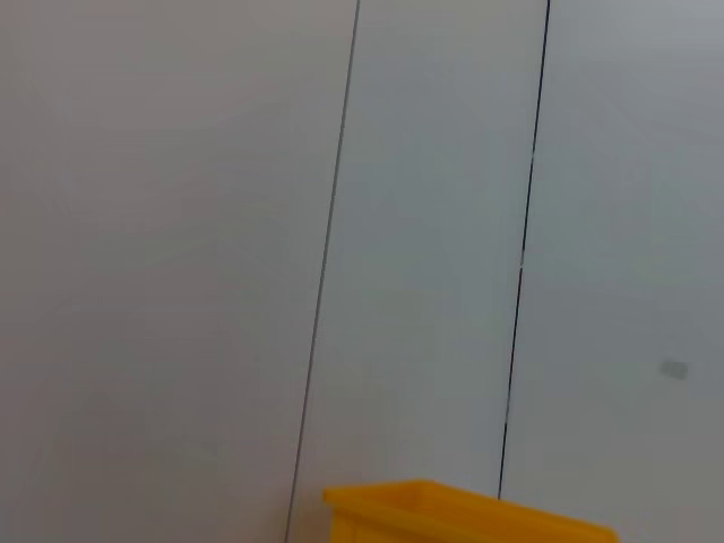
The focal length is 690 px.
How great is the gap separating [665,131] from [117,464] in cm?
73.9

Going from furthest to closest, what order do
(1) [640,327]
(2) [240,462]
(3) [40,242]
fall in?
(1) [640,327] → (2) [240,462] → (3) [40,242]

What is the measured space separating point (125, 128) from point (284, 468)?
304mm

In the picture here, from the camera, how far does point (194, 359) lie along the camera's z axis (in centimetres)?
51.1

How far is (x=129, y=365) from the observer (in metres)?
0.470

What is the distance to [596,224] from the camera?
35.08 inches

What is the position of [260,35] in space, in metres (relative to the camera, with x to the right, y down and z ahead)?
(-0.075, -0.192, 0.556)

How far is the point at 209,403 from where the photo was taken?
1.717 feet

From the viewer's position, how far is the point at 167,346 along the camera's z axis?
49.3 cm

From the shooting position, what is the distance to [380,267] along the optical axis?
68.8cm

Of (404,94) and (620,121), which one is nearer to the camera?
(404,94)

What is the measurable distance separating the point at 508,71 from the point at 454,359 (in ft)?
1.253

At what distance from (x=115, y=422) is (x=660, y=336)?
0.634m

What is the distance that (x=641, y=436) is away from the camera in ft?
2.679

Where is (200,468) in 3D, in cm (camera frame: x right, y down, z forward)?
(-11.5, 14.6, 51.9)

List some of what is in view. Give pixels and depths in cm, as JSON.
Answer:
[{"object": "trash can", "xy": [464, 516], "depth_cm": 60.0}]

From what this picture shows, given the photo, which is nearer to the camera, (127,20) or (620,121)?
(127,20)

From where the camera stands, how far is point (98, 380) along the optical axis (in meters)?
0.454
